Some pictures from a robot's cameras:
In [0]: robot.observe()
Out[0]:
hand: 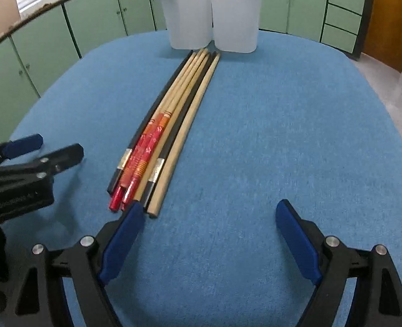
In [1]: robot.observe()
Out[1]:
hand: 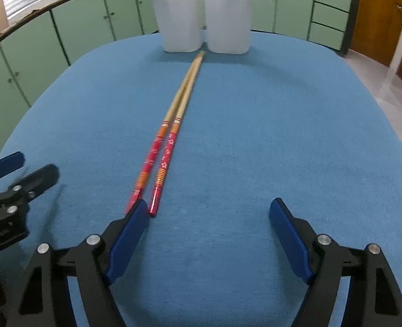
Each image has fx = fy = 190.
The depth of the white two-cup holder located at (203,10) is 21.0 centimetres.
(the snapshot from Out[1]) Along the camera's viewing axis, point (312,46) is 28.3 centimetres out.
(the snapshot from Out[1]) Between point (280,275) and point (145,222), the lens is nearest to point (280,275).
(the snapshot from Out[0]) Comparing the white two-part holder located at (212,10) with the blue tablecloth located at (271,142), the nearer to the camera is the blue tablecloth.
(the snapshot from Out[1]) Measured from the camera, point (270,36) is 30.3 centimetres away.
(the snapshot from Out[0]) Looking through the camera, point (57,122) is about 19.6 centimetres away.
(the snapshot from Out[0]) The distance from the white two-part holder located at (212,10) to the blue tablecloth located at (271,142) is 20.8 centimetres.
